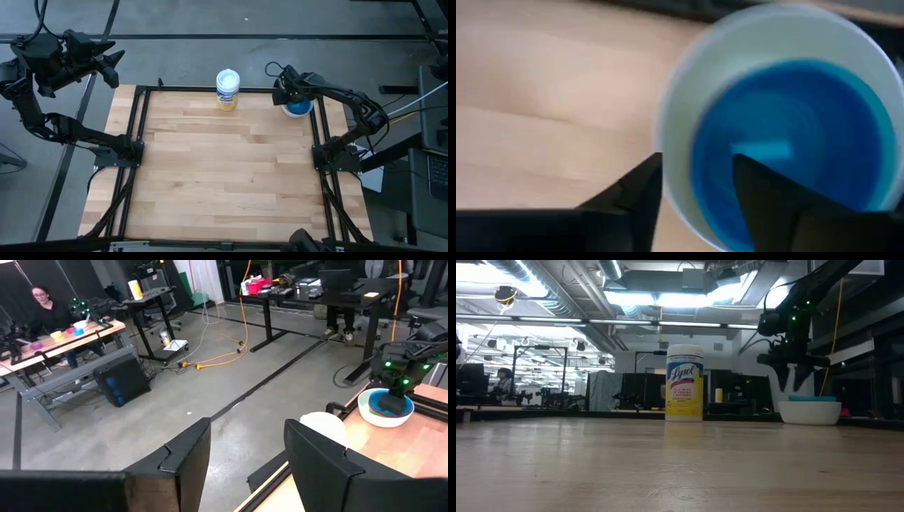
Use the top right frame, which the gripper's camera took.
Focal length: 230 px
**Question:** Compute the distance from the fingertips to the teal bowl near 792,148. In inches, please. Number only.
**Answer:** 3.6

